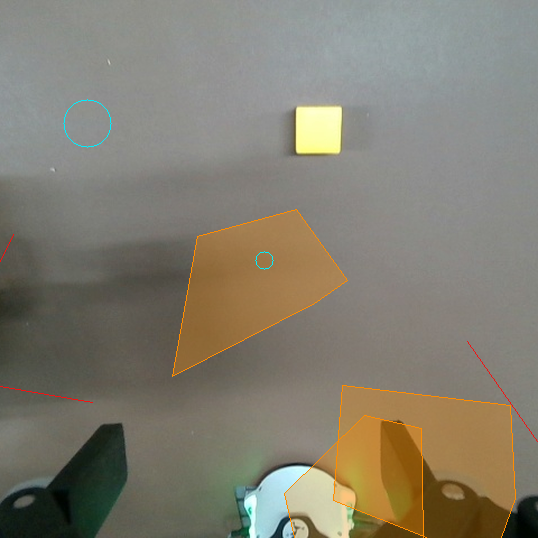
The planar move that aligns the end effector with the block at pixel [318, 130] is 0.055 metres to the right and 0.178 metres up.
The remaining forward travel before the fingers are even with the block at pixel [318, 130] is 0.344 metres.
